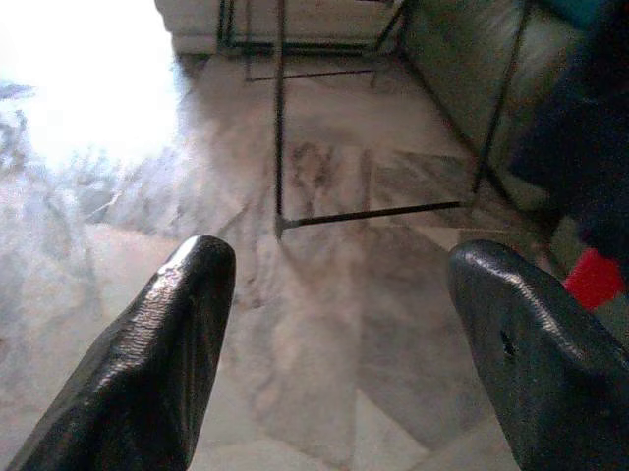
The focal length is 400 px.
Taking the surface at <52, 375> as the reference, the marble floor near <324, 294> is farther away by 192 millimeters.
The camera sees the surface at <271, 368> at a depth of 753 millimeters.
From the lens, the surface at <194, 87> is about 1224 millimeters away.
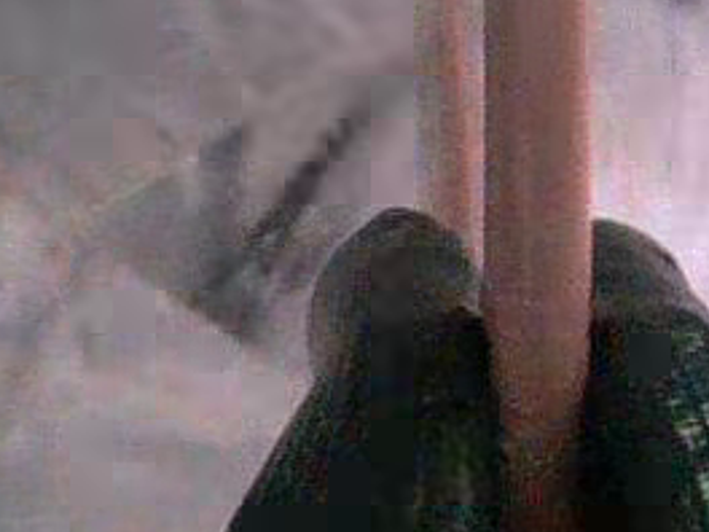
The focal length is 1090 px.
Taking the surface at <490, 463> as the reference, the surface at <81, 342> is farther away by 613 millimeters.
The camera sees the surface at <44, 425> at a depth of 674 millimeters.
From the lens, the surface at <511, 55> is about 72 millimeters away.
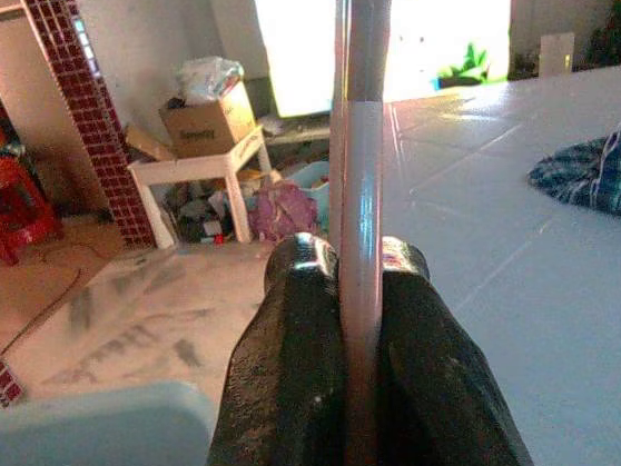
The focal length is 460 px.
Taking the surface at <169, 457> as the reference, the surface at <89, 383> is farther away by 995 millimeters.
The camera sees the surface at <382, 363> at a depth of 63 millimeters.
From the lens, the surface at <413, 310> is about 65 millimeters away.
